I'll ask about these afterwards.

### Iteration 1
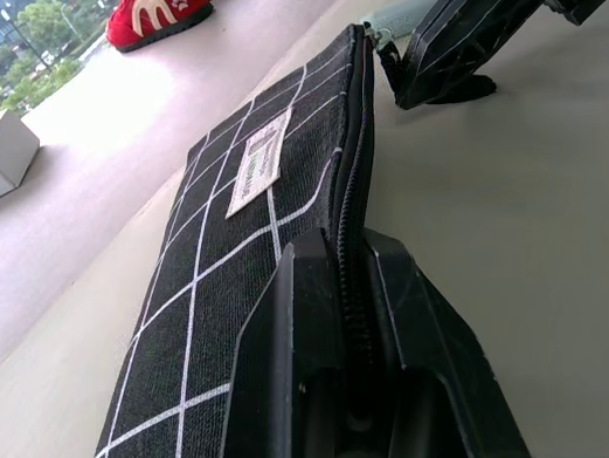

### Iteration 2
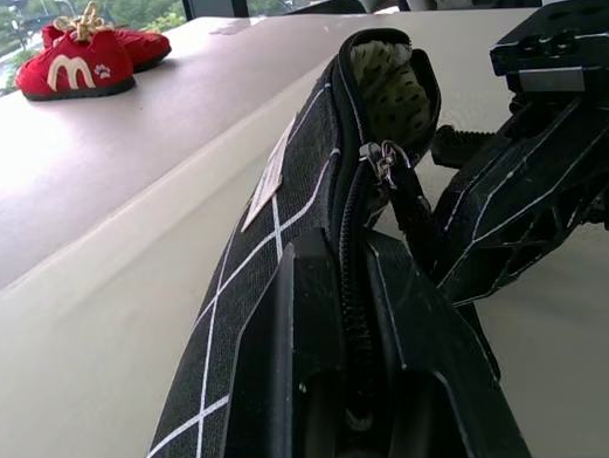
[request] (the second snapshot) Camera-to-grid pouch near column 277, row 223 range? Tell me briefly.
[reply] It's about 13.0 cm away.
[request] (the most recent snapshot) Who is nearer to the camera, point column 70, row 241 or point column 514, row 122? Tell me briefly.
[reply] The closer one is point column 514, row 122.
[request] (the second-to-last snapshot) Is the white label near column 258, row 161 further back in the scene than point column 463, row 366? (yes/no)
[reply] Yes
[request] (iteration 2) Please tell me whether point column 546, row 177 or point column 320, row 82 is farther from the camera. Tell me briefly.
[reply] Point column 320, row 82, it's more distant.
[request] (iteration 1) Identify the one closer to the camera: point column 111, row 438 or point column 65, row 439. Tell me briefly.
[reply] Point column 111, row 438 is in front.
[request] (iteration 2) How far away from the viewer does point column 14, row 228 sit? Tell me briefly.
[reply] Depth: 26.9 cm.
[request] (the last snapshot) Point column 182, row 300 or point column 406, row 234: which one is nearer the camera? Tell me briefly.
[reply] It's point column 406, row 234.
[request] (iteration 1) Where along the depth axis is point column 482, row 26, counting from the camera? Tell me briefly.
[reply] Its depth is about 16.7 cm.
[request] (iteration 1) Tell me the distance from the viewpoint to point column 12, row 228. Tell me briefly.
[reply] 29.2 cm, roughly.
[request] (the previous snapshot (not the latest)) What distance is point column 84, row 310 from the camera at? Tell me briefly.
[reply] Maybe 19.7 cm.
